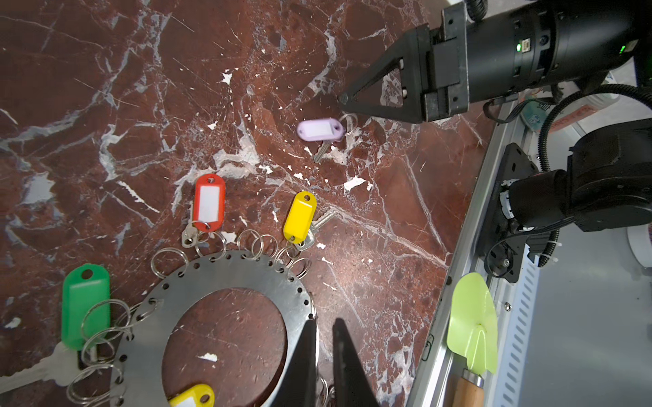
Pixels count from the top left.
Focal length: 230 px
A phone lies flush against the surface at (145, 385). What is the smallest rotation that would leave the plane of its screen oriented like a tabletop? 8°
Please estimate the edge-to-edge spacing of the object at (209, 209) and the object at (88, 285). 5.9 cm
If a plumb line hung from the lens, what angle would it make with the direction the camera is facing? 25°
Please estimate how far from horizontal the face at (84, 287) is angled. 10°
